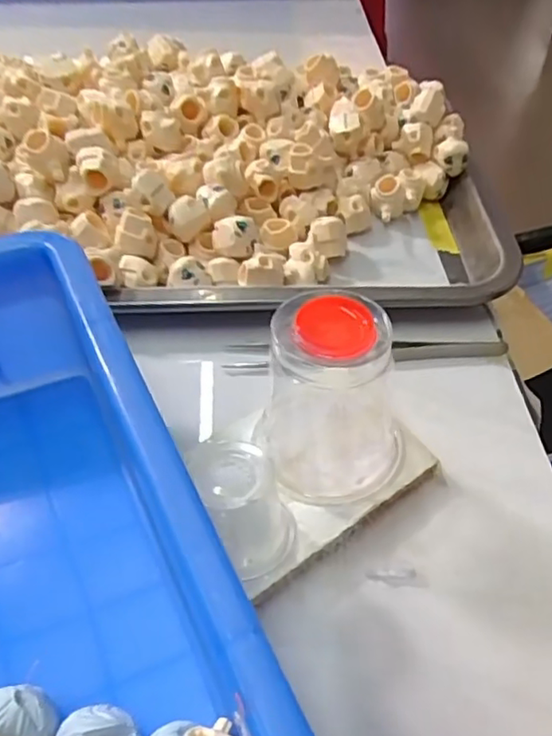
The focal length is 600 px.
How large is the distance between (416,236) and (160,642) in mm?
274

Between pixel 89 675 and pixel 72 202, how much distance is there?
23.9 centimetres

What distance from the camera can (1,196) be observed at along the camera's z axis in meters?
0.333

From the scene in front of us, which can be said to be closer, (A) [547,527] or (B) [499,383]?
(A) [547,527]

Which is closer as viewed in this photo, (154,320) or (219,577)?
(219,577)

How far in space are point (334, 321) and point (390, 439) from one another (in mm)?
63

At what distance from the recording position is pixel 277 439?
244 millimetres

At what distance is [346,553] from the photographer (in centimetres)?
21.3

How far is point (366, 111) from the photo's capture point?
388 mm

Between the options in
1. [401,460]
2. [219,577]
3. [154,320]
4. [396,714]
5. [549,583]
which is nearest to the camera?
[219,577]

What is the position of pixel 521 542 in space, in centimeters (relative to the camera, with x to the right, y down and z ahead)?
(9.6, 6.9, 21.5)

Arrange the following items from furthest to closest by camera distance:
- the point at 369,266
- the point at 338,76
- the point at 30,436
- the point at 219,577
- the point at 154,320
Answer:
the point at 338,76, the point at 369,266, the point at 154,320, the point at 30,436, the point at 219,577

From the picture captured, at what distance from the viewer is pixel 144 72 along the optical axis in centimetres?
40.2

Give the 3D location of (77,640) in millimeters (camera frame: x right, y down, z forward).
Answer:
(-64, 91, 192)

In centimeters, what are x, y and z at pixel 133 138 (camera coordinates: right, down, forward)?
(-7.3, -11.6, 37.1)

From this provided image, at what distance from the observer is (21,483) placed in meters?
0.238

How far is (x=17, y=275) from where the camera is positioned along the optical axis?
0.821ft

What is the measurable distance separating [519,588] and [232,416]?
0.461ft

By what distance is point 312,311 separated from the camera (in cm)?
20.8

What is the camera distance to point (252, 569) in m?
0.200

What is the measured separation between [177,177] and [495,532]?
0.794ft

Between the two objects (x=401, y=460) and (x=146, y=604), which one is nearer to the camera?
(x=146, y=604)

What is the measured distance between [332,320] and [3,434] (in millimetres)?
147
